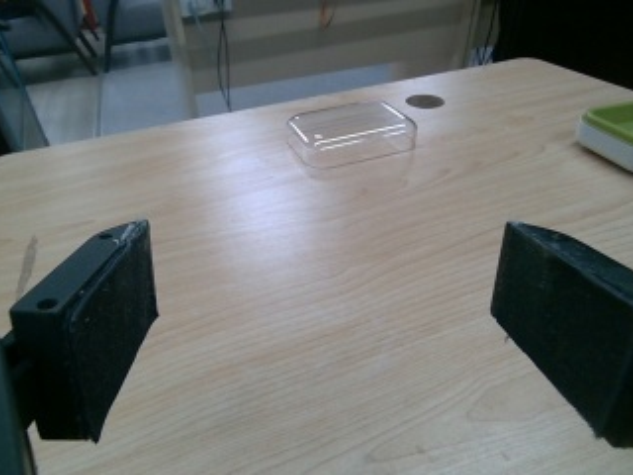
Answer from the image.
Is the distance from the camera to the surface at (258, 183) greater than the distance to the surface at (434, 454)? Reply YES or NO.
YES.

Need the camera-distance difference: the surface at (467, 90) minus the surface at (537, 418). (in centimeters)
~36.7 cm.

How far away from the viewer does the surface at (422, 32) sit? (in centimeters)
~158.9 cm.

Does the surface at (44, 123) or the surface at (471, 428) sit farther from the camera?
The surface at (44, 123).

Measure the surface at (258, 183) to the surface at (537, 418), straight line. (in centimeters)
~30.4 cm.

